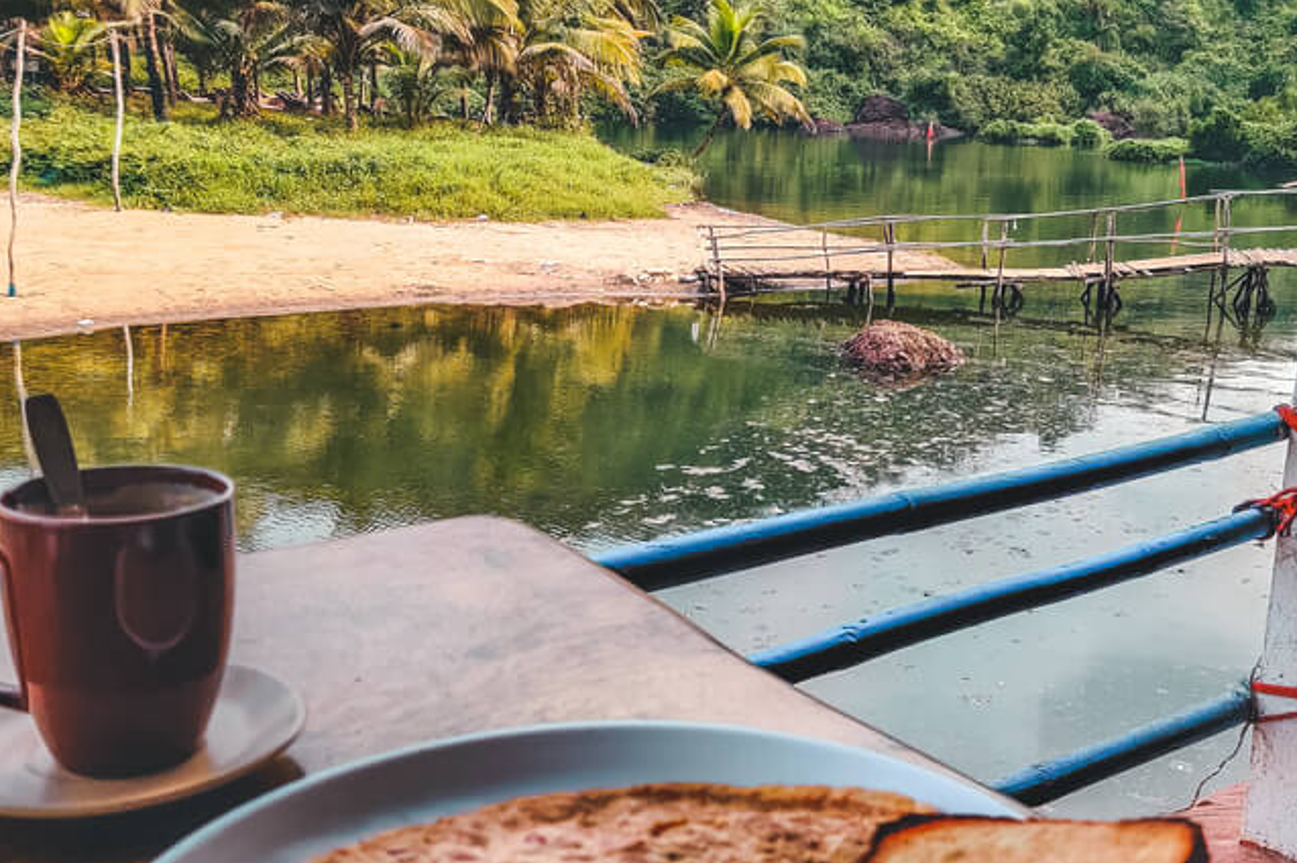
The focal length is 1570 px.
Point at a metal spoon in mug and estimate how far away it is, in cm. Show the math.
Pixel: (55, 454)
Edges: (35, 395), (76, 518)
Size in pixels = √((76 - 35)² + (518 - 395)²) = 130 px
Actual size ≈ 4.7 cm
Depth = focal length · actual size / size in pixels = 1570 · 4.7 / 130 = 56.8 cm
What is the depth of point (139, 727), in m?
0.549
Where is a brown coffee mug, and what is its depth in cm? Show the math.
Pixel: (108, 615)
Edges: (66, 766), (149, 467)
Size in pixels = √((149 - 66)² + (766 - 467)²) = 310 px
Actual size ≈ 10.7 cm
Depth = focal length · actual size / size in pixels = 1570 · 10.7 / 310 = 54.2 cm
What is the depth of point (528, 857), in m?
0.490
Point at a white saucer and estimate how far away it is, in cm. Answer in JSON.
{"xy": [37, 786], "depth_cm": 54.9}
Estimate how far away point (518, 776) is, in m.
0.541
